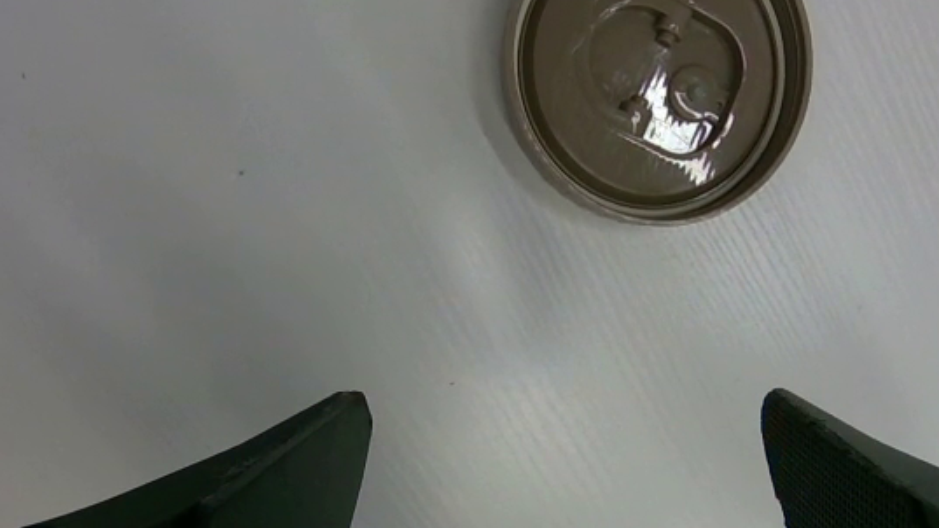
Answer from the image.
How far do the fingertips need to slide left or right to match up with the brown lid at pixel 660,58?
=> 0.037 m to the right
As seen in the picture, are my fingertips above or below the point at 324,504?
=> above
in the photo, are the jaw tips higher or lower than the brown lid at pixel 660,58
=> lower
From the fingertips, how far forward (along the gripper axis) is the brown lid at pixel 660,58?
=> 0.159 m
